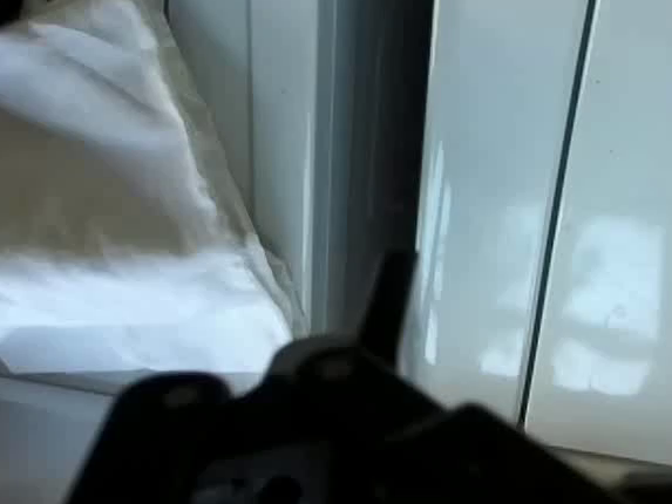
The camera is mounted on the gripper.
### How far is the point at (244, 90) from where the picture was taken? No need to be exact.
It's roughly 21 in from the lens.

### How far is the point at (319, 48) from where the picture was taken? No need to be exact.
It's roughly 20 in from the lens.

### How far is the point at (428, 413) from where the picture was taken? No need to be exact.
It's roughly 4 in from the lens.

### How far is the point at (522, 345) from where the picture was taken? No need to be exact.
It's roughly 22 in from the lens.

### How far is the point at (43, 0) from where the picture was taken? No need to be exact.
It's roughly 20 in from the lens.

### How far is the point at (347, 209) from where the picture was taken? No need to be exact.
It's roughly 23 in from the lens.

